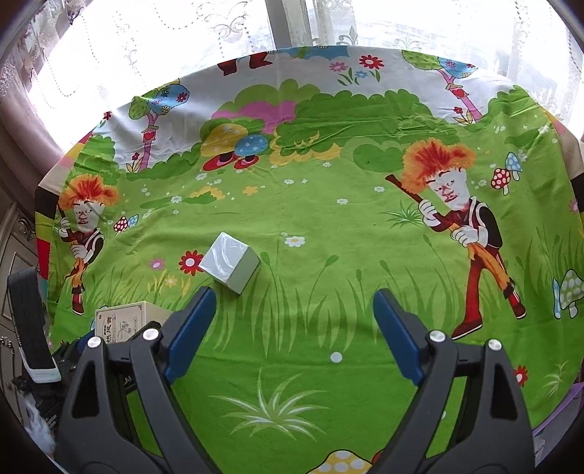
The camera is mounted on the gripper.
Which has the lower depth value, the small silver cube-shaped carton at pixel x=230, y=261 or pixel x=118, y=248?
small silver cube-shaped carton at pixel x=230, y=261

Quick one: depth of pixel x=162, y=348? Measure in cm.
6.2

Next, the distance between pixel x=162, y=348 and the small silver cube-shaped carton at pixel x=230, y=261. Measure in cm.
13.9

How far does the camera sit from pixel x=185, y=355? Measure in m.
0.071

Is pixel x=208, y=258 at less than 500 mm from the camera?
Yes.

